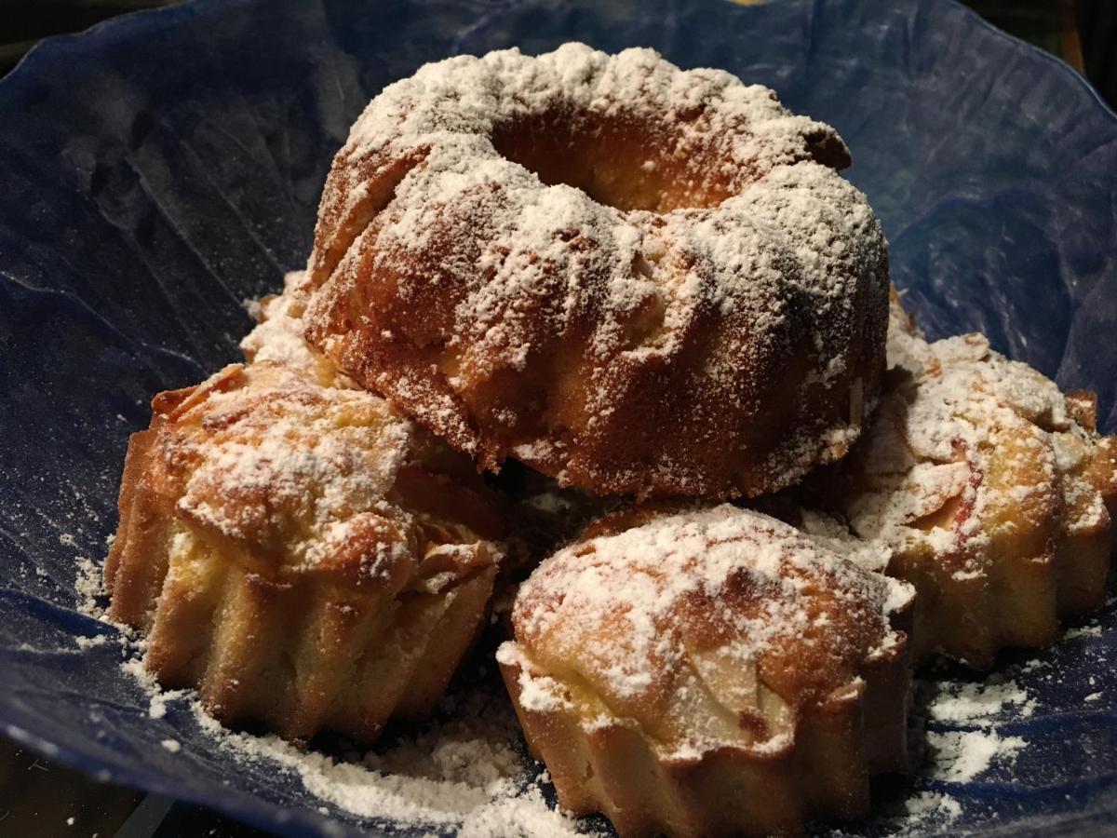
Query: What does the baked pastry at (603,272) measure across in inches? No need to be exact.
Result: 4 inches
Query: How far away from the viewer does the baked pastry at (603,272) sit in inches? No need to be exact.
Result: 10 inches
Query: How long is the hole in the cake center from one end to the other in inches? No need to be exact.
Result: 2 inches
